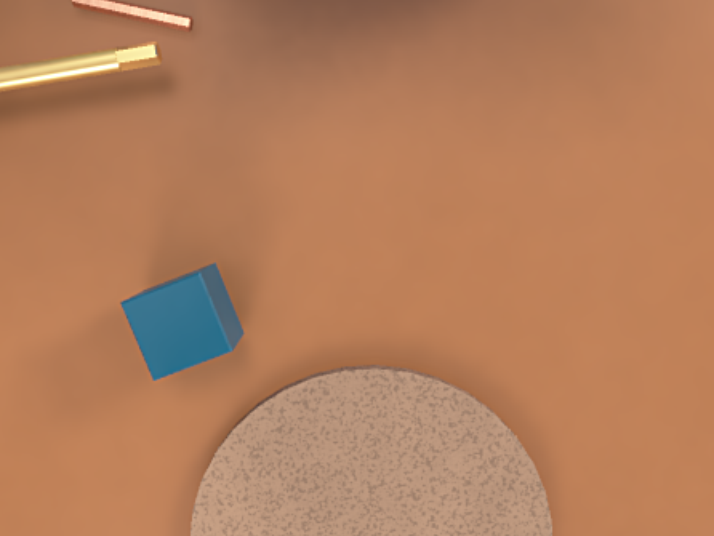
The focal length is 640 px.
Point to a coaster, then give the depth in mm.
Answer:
(370, 516), 181 mm

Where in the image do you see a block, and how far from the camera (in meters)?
(183, 322), 0.155 meters

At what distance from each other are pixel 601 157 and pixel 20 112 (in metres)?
0.157

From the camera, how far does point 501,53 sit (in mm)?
171

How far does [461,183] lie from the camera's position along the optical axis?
0.175 m

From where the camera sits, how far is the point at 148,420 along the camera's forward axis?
0.589 feet

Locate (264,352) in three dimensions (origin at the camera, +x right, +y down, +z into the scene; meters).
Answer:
(-0.026, 0.024, 0.178)

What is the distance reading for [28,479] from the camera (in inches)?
7.11

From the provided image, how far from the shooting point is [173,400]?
0.179m

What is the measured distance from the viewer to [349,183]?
0.174 m

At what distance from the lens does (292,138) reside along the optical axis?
0.563 ft

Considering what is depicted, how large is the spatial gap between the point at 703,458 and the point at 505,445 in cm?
5.8

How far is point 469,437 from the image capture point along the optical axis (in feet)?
0.587

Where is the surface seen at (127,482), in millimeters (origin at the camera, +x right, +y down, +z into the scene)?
(-66, 61, 182)
